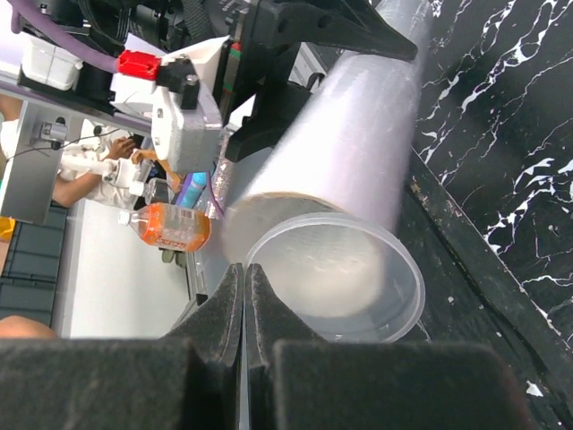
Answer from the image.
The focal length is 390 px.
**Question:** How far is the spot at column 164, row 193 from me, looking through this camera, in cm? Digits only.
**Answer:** 94.8

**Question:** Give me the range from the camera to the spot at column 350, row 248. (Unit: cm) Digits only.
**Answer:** 16.1

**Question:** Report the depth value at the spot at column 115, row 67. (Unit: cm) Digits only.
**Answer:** 18.2

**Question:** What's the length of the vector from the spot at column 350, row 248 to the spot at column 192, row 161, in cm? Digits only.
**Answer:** 10.6

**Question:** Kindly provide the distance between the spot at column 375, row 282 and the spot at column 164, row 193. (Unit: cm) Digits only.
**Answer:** 85.8

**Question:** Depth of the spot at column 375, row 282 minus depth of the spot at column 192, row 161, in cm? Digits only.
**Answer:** -5.1

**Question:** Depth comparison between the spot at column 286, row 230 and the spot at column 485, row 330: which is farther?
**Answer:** spot at column 485, row 330

